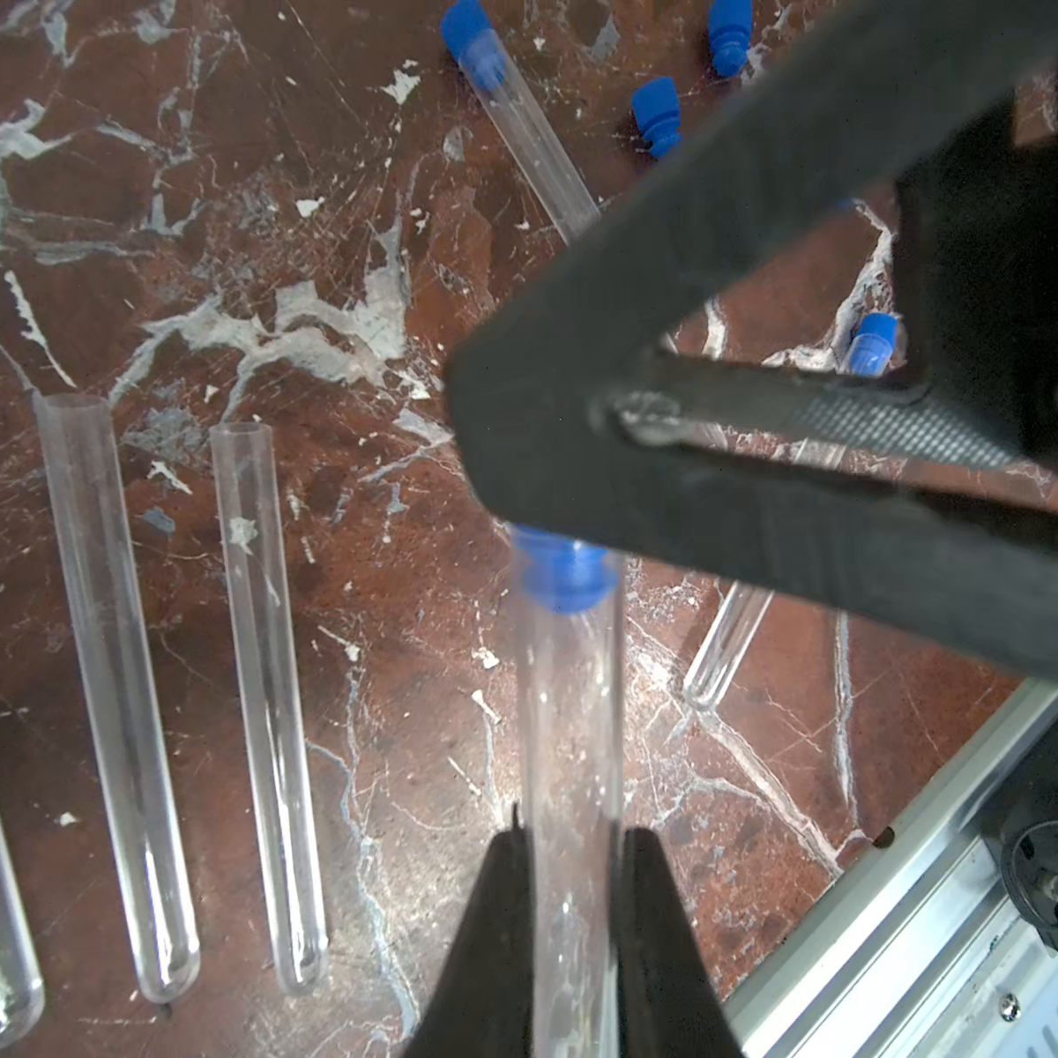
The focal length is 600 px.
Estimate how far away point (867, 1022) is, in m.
0.232
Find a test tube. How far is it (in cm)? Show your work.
Position in the image: (84, 479)
Edge pixels: (69, 393), (174, 999)
Size in the image = sqrt((174 - 69)^2 + (999 - 393)^2) = 615 px
Real size ≈ 15.7 cm
Distance from the camera = focal length * real size / size in the image = 600 * 15.7 / 615 = 15.3 cm
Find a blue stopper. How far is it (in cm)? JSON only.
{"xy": [654, 100], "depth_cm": 20.6}
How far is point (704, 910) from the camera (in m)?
0.214
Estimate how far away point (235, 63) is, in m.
0.178
